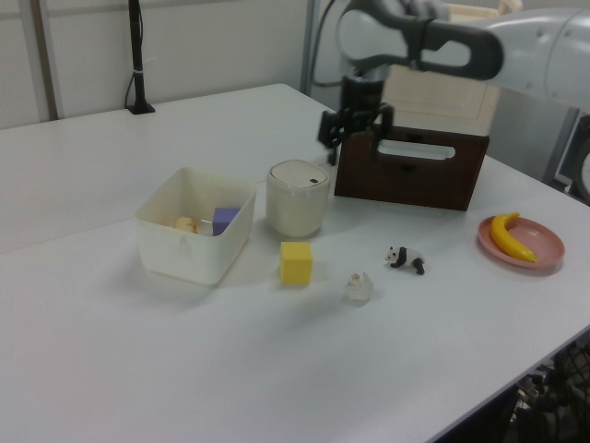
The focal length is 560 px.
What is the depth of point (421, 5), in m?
0.81
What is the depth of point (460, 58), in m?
0.70
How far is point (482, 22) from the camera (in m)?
0.69
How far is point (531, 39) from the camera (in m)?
0.66
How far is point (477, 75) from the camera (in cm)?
69.4
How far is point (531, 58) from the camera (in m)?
0.66
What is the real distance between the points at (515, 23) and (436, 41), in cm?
9.4
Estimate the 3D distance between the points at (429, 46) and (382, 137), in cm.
34.4
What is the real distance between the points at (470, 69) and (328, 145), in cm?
35.3
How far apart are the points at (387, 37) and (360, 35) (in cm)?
4.1
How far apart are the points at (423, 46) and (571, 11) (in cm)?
17.1
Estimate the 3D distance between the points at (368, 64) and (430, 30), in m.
0.11
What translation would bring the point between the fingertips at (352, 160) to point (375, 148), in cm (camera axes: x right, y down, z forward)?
4.4, -2.3, -0.1
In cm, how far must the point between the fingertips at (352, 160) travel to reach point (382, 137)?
6.9
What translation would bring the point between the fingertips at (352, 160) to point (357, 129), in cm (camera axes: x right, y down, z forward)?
0.3, -5.0, -4.9
